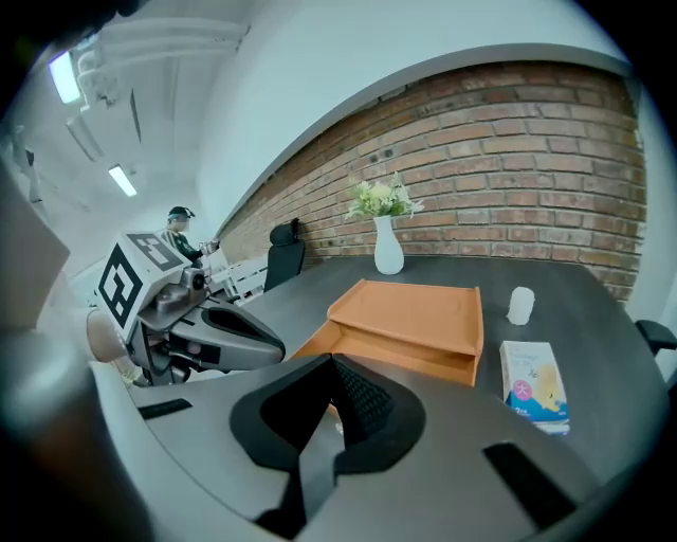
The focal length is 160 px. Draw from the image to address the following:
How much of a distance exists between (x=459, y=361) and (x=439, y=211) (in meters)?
0.54

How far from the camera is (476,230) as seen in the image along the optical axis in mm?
450

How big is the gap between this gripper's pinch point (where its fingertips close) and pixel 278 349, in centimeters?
6.5

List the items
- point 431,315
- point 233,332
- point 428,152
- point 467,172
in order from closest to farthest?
1. point 233,332
2. point 431,315
3. point 467,172
4. point 428,152

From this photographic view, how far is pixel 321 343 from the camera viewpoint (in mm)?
273

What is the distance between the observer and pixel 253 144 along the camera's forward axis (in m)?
0.85

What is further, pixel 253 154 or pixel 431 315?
pixel 253 154

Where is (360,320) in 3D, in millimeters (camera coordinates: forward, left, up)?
(255, -37, -78)

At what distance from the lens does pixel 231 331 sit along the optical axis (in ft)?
0.42

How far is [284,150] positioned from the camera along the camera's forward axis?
708 mm

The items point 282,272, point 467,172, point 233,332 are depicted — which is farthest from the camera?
point 282,272

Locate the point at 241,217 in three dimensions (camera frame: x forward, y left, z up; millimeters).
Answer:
(1690, 1149, 665)

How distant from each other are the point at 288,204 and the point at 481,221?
110.0 cm

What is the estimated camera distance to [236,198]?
131.6cm

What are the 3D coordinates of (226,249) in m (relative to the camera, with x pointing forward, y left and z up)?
(2.818, 2.223, 0.477)

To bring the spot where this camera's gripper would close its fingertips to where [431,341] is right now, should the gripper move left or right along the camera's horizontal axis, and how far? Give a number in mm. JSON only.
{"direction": "right", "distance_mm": 123}

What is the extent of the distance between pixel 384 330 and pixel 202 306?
0.762ft

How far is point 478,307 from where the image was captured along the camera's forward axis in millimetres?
178

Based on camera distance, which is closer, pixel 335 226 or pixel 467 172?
pixel 467 172

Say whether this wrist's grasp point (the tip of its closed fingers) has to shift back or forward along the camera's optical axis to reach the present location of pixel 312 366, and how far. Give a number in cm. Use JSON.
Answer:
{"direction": "back", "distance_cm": 2.1}

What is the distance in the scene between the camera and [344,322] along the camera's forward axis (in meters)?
0.26

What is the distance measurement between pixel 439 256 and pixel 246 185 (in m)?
1.40

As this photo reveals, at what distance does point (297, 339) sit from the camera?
0.35 metres

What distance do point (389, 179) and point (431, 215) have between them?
22.1 cm

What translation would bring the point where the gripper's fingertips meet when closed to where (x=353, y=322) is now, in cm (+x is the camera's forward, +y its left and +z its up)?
(14.8, -3.3, -2.8)

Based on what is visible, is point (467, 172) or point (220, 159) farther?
point (220, 159)

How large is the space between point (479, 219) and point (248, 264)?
145.5cm
